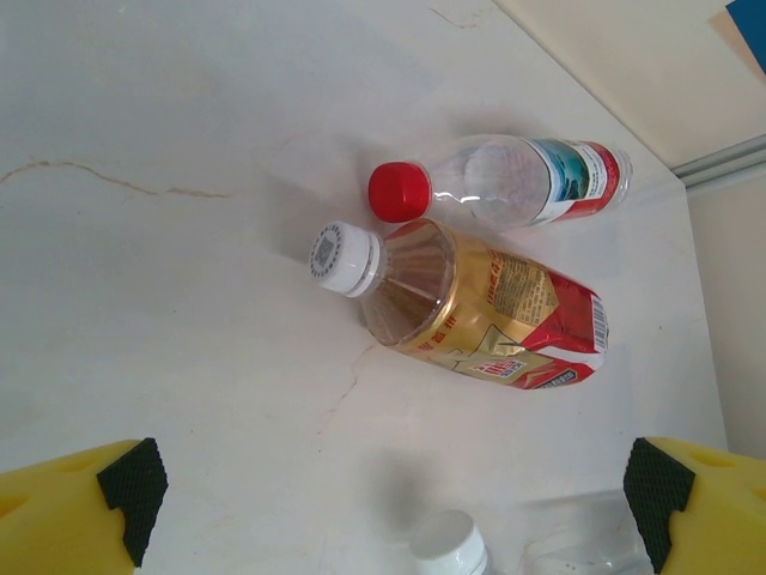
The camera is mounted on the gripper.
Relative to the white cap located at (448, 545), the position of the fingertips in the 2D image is higher.
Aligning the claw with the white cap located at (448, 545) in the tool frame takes 0.026 metres right and 0.114 metres down.
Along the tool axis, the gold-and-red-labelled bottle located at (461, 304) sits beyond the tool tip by 0.118 metres.
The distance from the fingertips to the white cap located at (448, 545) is 0.133 metres.
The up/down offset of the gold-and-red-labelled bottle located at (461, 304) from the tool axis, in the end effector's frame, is 0.027 metres down.
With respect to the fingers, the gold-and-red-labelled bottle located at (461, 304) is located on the right.
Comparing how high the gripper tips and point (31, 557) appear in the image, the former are higher.
